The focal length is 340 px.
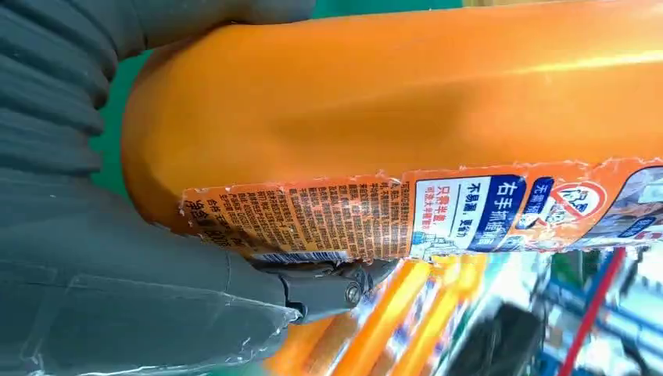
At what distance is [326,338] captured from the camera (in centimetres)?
29.0

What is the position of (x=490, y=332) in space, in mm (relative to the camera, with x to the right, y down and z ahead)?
(349, 313, 739)

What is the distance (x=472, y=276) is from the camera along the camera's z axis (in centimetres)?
49.8

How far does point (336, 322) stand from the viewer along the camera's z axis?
293 millimetres

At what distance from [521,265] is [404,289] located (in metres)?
0.676

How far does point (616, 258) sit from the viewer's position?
2.217m

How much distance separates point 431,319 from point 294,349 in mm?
262

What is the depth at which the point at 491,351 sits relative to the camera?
0.723 metres

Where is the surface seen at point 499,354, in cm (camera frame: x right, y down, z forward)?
(37.6, 36.8, 75.3)

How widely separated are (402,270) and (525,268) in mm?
744

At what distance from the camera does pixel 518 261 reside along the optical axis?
2.889 feet

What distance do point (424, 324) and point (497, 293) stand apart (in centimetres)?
48.8

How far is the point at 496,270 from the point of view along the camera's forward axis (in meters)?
0.768

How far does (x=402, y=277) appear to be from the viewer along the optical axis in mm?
384

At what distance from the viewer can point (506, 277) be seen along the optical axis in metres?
0.847

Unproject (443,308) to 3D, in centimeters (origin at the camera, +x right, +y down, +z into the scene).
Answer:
(15.8, 16.6, 47.6)

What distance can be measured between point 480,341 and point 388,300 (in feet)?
1.629
